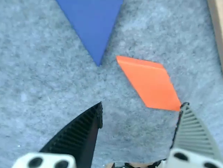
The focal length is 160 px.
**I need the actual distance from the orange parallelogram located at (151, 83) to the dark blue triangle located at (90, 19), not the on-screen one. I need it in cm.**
~5.9 centimeters

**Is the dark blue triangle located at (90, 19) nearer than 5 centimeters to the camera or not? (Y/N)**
N

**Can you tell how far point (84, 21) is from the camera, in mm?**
~88 millimeters

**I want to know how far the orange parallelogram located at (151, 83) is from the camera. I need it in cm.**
~11.4 centimeters

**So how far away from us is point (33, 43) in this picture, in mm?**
~102 millimeters

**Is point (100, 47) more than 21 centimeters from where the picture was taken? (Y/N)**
N

